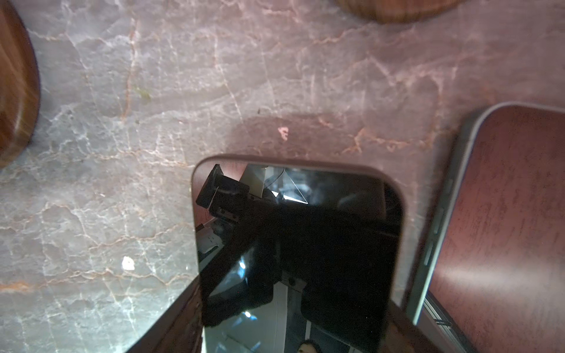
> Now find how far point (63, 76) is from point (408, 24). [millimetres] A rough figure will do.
Roughly 157 millimetres.
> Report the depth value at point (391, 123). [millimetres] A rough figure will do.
Roughly 86 millimetres.
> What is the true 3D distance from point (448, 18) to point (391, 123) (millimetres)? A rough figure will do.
Roughly 43 millimetres.
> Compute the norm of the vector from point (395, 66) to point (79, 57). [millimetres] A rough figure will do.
Roughly 143 millimetres.
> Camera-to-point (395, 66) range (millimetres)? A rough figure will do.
Roughly 83 millimetres.
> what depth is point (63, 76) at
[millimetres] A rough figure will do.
Roughly 94 millimetres.
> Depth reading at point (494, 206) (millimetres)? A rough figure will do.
Roughly 83 millimetres.
